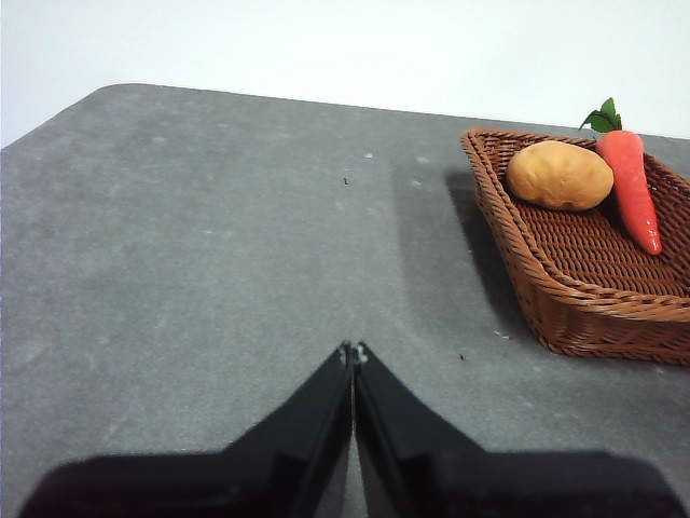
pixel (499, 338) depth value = 0.323 meters
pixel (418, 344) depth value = 0.310 meters
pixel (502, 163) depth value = 0.500 meters
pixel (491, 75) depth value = 0.722 meters
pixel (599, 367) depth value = 0.310 meters
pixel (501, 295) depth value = 0.363 meters
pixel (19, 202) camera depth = 0.396 meters
